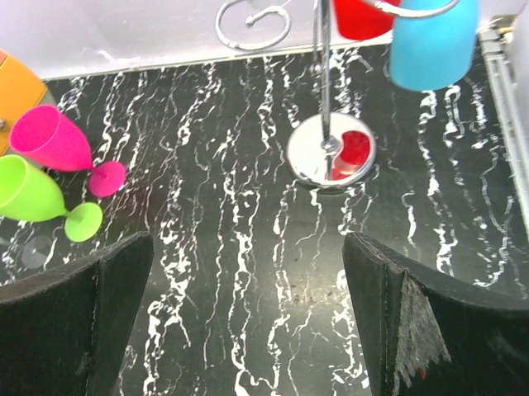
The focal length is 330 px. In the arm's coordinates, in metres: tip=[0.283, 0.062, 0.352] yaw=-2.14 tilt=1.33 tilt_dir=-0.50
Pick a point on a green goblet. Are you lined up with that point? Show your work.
Green goblet: at (31, 197)
Where the gripper would land, going straight down: (311, 313)
Offset right in the picture: about -0.357 m
Offset up in the picture: about 0.144 m
Picture right, in the arm's axes = (cos(yaw), sin(yaw)) = (cos(-2.14), sin(-2.14)) = (-0.539, -0.842)
Picture up, in the arm's axes = (-sin(yaw), cos(yaw)) = (0.842, -0.539)
Move = offset right * picture right + offset up * picture up = -0.357 * (-0.539, -0.842) + 0.144 * (0.842, -0.539) = (0.314, 0.223) m
New position = tip + move = (0.283, 0.062) + (0.314, 0.223) = (0.597, 0.285) m
Length of the move = sqrt(0.314^2 + 0.223^2) = 0.385 m
Lined up (within 0.02 m)? 0.385 >= 0.02, so no
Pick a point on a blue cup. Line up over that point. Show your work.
Blue cup: at (432, 49)
Where the gripper would land, going straight down: (311, 313)
Offset right in the picture: about 0.149 m
Offset up in the picture: about 0.211 m
Picture right, in the arm's axes = (cos(yaw), sin(yaw)) = (cos(-2.14), sin(-2.14)) = (-0.539, -0.842)
Picture up, in the arm's axes = (-sin(yaw), cos(yaw)) = (0.842, -0.539)
Move = offset right * picture right + offset up * picture up = 0.149 * (-0.539, -0.842) + 0.211 * (0.842, -0.539) = (0.097, -0.239) m
New position = tip + move = (0.283, 0.062) + (0.097, -0.239) = (0.380, -0.177) m
Length of the move = sqrt(0.097^2 + (-0.239)^2) = 0.258 m
Lined up before the move (within 0.02 m)? 0.258 >= 0.02, so no
